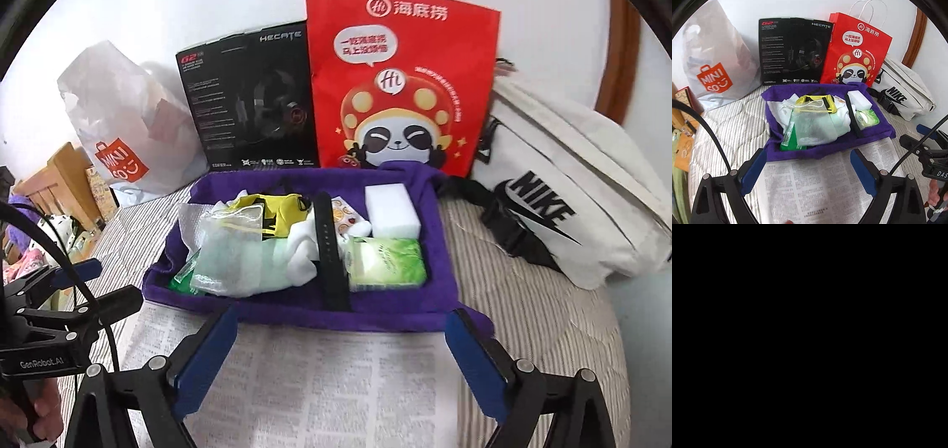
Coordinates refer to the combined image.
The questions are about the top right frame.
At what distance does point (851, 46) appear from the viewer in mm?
292

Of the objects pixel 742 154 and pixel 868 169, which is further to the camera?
pixel 742 154

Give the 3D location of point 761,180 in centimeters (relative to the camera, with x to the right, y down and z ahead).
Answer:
(-9.4, 13.1, 16.6)

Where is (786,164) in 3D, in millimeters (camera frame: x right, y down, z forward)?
(-47, 104, 197)

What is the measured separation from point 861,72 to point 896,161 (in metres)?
0.324

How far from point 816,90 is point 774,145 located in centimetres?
19.2

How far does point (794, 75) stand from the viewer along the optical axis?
1.158 feet

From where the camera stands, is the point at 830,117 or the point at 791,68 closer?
the point at 830,117

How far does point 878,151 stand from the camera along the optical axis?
242 millimetres

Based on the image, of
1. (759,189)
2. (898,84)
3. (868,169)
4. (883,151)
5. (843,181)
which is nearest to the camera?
(868,169)

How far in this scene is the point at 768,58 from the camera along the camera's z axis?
0.939 feet

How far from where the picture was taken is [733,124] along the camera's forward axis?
0.243 meters

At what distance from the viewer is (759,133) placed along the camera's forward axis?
0.791ft

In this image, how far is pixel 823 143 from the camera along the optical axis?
0.225 m

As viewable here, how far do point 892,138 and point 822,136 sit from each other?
0.257 metres

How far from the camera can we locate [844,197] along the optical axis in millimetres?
163

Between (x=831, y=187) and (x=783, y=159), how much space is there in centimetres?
11.2

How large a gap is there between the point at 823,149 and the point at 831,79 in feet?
0.846

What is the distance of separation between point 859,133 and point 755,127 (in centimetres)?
27.2

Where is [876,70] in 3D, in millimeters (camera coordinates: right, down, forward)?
(266, -169, 358)

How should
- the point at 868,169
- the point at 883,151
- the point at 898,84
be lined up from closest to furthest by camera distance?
the point at 868,169 → the point at 883,151 → the point at 898,84

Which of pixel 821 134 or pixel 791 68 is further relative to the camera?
pixel 791 68

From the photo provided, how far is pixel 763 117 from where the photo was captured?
27.4 cm
